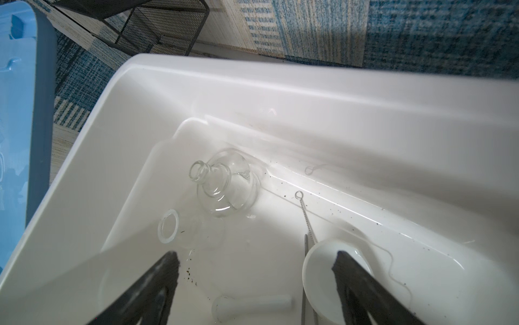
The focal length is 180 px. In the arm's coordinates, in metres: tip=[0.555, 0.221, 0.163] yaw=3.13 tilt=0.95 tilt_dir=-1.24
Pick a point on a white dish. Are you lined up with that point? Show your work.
White dish: pixel (319, 283)
Spot straight below the gripper: (304, 253)
Offset right in the picture ≈ 0.015 m
Offset up in the picture ≈ -0.023 m
Picture right, in the arm's axes = (cos(yaw), sin(yaw)) = (cos(3.13), sin(3.13)) = (-1.000, 0.012)
Picture up, in the arm's axes = (-sin(yaw), cos(yaw)) = (-0.012, -1.000)
Move = offset right · picture right + offset up · picture up = 0.015 · (-1.000, 0.012) + (-0.023) · (-0.012, -1.000) = (-0.015, 0.023) m
Goal = tip + move = (0.555, 0.221) + (-0.015, 0.023) = (0.540, 0.244) m
Length of the move = √((-0.015)² + 0.023²) = 0.027 m
Lined up (within 0.02 m)? 0.027 ≥ 0.02, so no
